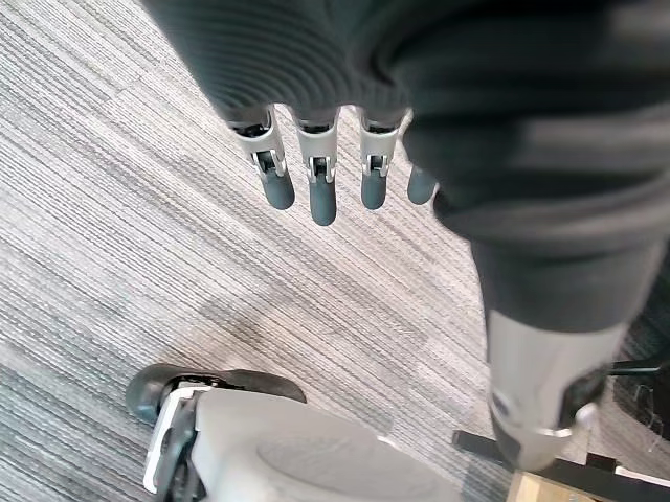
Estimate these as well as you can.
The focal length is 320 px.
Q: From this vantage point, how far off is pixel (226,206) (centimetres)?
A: 43 cm
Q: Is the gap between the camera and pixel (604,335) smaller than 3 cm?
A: No
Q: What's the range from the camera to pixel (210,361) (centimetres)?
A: 39 cm
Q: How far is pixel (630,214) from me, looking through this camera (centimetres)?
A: 4 cm
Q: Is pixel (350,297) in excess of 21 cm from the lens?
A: Yes
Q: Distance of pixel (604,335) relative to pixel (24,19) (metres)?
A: 0.65 m
